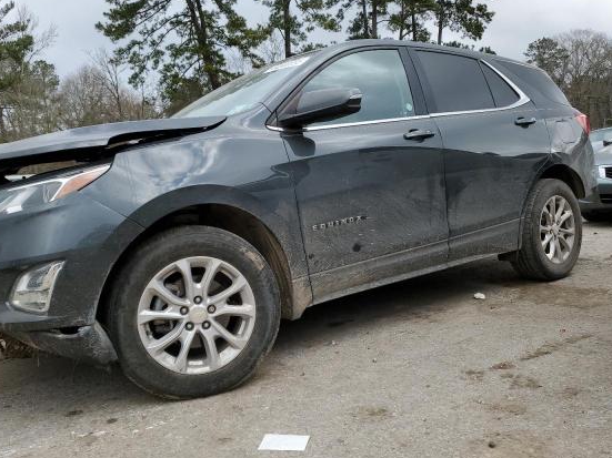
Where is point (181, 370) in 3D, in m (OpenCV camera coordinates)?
(-0.58, 0.66, 2.71)

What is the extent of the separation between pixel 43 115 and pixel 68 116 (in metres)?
1.35

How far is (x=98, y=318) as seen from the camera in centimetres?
267

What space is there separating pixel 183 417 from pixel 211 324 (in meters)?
0.44

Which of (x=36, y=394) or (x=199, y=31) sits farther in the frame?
(x=199, y=31)

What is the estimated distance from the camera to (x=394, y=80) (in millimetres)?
3766

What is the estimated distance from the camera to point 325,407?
2626 mm

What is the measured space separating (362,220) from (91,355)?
160 cm

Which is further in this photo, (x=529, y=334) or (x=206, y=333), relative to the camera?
(x=529, y=334)

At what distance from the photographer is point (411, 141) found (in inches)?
142

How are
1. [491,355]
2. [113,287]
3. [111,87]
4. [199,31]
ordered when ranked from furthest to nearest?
[111,87] → [199,31] → [491,355] → [113,287]

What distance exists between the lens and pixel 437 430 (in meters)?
2.35

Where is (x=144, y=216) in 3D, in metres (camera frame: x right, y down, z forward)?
(-0.73, -0.05, 2.63)

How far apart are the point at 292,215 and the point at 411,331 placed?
1177 millimetres

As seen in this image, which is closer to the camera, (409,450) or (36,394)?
(409,450)

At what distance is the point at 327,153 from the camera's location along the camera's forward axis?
320 centimetres

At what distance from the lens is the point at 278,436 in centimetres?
238

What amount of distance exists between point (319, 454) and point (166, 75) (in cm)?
2303

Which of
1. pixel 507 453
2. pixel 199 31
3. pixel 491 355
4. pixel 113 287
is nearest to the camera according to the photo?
pixel 507 453

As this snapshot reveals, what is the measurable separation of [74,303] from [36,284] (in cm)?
18

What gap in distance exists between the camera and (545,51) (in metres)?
54.5

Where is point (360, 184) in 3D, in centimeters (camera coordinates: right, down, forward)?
(30, -25, 331)

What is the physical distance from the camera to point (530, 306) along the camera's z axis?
4.03 metres
